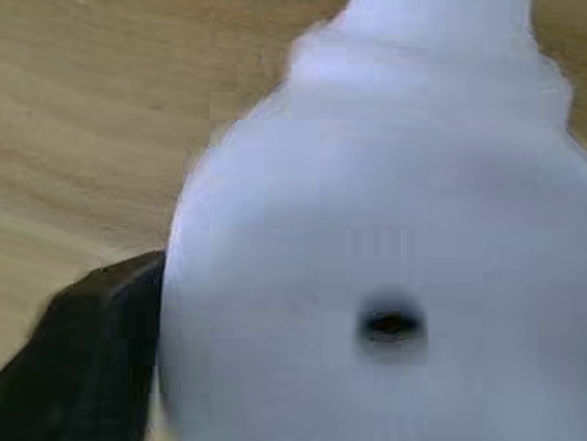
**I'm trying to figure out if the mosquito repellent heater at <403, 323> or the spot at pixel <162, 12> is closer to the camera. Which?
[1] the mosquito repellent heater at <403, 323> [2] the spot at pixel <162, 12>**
[1] the mosquito repellent heater at <403, 323>

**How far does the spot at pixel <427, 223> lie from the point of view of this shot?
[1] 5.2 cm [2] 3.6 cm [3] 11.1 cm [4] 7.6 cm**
[4] 7.6 cm

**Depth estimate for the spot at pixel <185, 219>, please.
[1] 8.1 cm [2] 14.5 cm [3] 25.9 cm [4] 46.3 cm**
[1] 8.1 cm

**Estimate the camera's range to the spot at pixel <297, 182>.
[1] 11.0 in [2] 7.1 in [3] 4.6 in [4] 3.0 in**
[4] 3.0 in

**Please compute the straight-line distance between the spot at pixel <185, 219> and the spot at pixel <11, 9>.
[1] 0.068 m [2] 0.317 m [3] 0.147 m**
[1] 0.068 m

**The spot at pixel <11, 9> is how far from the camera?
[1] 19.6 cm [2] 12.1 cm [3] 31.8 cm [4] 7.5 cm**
[2] 12.1 cm

